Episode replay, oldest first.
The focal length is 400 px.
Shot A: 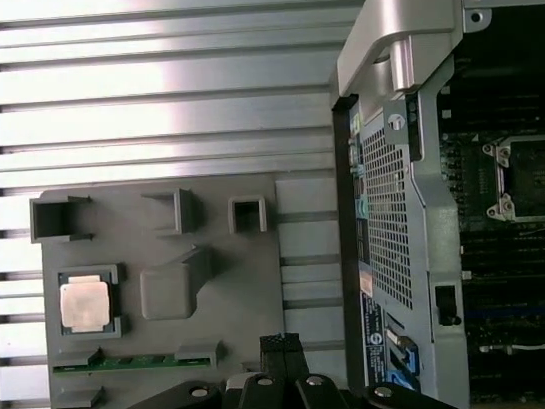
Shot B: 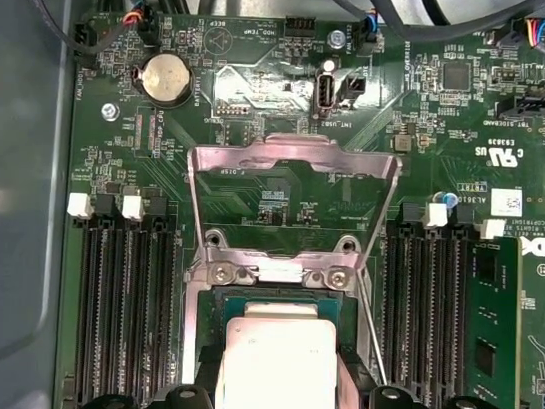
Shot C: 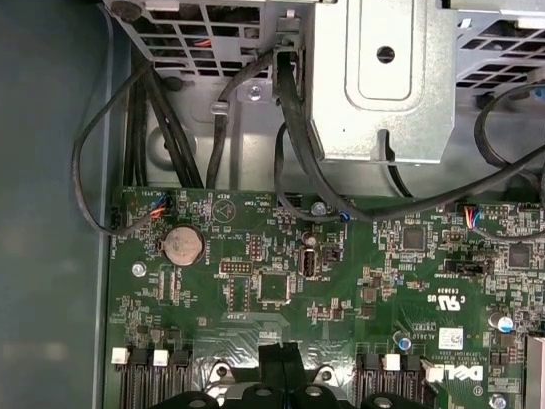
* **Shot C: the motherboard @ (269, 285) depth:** 21.2 centimetres
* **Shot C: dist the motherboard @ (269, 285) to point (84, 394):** 10.6 centimetres
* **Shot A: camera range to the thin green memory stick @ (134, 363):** 34.1 centimetres
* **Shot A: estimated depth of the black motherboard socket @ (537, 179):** 35.0 centimetres
